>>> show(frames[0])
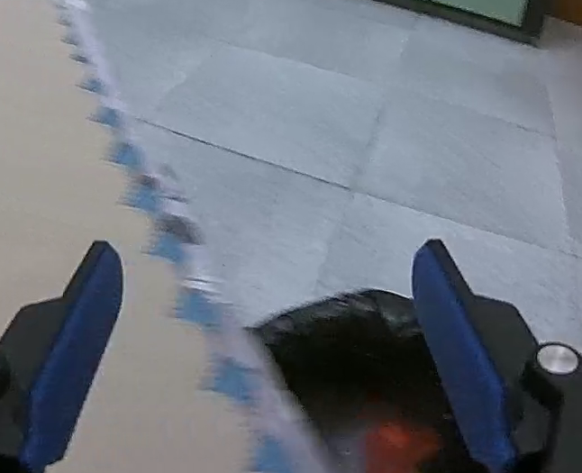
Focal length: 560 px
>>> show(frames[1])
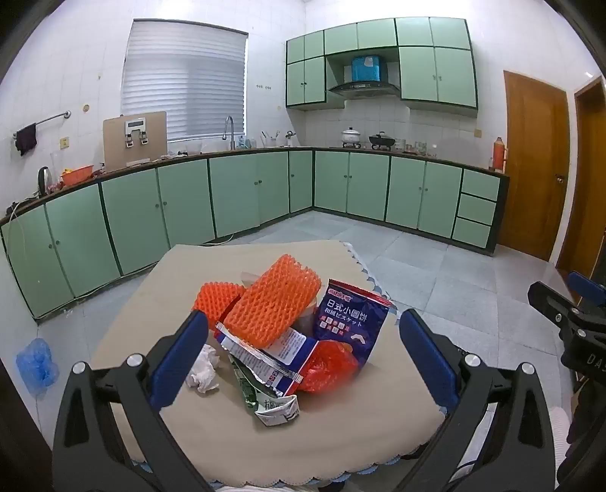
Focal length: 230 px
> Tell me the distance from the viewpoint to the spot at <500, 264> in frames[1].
Around 154.5 cm.
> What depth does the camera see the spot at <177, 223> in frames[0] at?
Close to 25.1 cm.
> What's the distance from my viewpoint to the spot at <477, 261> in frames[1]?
Depth: 162.2 cm.
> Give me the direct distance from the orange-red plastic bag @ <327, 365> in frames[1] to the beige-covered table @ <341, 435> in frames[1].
My estimate is 9.2 cm.
